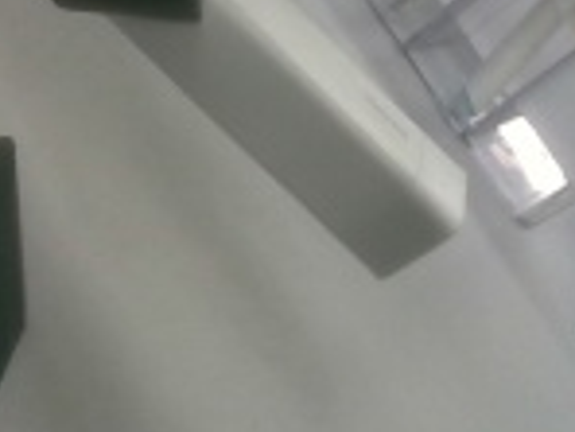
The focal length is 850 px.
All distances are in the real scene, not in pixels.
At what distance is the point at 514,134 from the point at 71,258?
18.8 centimetres

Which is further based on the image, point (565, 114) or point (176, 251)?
point (565, 114)

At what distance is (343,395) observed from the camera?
225mm

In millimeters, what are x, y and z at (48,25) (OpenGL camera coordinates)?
(-65, 51, -220)

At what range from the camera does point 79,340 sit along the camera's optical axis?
181 mm

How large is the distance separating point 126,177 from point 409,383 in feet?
0.32

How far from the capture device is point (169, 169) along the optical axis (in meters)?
0.22

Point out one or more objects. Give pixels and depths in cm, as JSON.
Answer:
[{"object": "bar", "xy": [320, 134], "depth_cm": 13.8}]

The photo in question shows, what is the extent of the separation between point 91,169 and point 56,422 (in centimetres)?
6.4

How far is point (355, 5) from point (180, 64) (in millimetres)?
210

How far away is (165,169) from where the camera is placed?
222 millimetres

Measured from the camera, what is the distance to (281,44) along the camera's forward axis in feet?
0.44

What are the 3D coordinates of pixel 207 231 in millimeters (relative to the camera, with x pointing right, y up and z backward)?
(-21, -4, -221)

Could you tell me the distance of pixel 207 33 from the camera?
5.19 inches

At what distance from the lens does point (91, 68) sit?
222 mm

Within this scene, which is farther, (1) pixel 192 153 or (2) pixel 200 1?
(1) pixel 192 153

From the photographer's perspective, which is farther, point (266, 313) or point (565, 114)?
point (565, 114)

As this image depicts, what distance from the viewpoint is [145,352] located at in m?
0.19
